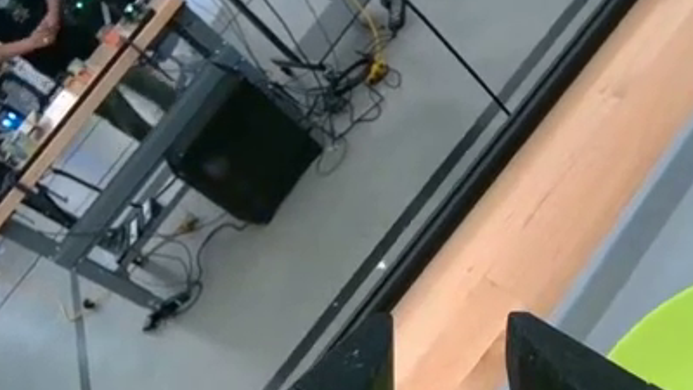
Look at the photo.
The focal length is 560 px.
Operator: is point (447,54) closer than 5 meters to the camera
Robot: Yes
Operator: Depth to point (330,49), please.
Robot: About 3.08 meters
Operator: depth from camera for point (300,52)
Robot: About 3.23 meters
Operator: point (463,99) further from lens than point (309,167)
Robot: No
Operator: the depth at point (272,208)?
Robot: About 2.67 meters
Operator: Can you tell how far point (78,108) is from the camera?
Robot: About 2.43 meters
